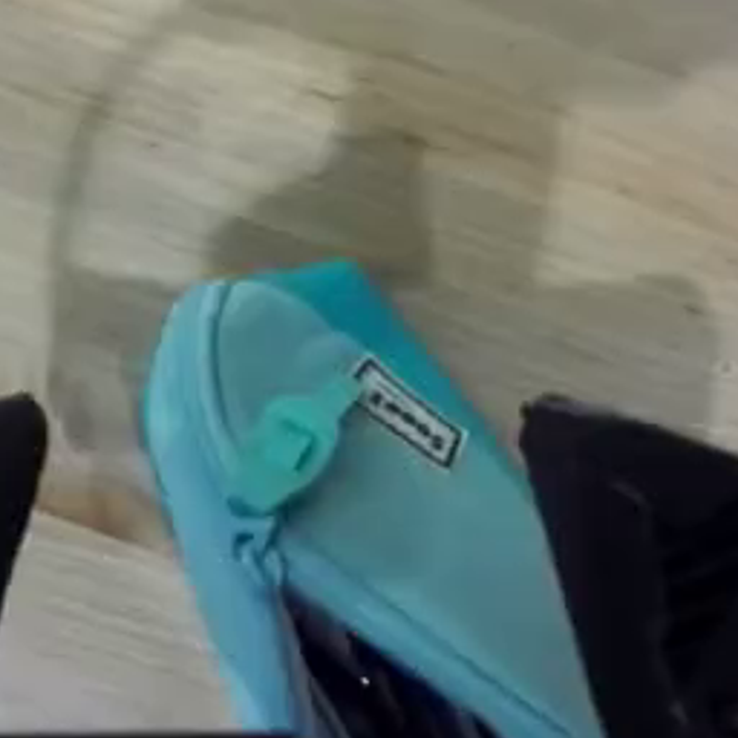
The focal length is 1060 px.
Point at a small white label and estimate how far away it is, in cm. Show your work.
Pixel: (396, 407)
Edge pixels: (352, 371), (457, 456)
Apparent size = √((457 − 352)² + (456 − 371)²) = 135 px
Physical size ≈ 3.4 cm
Depth = focal length × physical size ÷ apparent size = 1060 × 3.4 ÷ 135 = 26.7 cm
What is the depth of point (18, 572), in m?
0.328
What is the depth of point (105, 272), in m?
0.307
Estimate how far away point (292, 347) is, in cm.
25.8
